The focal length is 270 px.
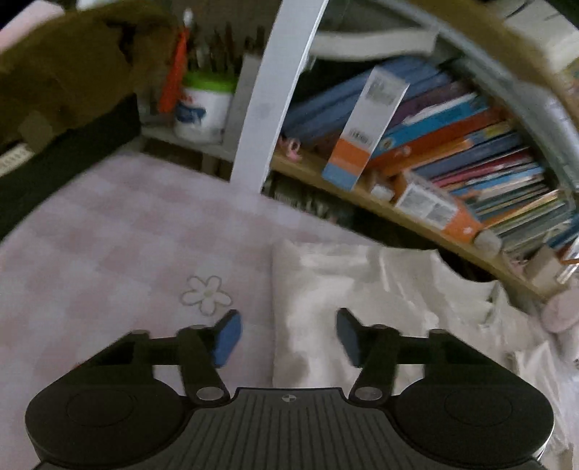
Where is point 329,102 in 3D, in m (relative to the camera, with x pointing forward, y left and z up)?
(0.311, -0.050, 0.189)

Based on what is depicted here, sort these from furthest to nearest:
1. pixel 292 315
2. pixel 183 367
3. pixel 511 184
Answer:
pixel 511 184 > pixel 292 315 > pixel 183 367

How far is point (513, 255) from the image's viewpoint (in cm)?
38.2

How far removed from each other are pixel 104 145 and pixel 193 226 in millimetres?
181

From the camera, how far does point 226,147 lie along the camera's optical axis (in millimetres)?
357

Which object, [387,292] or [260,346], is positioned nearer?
[260,346]

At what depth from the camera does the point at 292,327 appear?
20.2 centimetres

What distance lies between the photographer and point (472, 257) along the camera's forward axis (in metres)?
0.335

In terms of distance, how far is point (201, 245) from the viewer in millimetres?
230

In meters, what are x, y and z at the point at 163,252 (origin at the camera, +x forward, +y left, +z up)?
(0.210, 0.107, -0.003)

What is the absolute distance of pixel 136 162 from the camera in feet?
0.940

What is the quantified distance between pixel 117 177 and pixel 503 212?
0.567 meters

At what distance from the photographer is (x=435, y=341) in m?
0.083

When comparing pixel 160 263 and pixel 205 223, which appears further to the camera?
pixel 205 223

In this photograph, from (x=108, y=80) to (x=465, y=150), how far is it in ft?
1.463

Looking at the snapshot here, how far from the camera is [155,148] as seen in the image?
0.329m

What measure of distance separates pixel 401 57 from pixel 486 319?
1.187 feet

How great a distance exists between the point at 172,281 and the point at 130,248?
5.1 centimetres

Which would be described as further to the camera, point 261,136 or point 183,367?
point 261,136

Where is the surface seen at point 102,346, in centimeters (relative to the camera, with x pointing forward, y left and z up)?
(13.7, 12.3, -6.4)

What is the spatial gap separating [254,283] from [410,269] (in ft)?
0.598

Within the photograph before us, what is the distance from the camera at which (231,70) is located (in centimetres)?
36.4

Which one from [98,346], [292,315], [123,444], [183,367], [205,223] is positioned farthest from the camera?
[205,223]
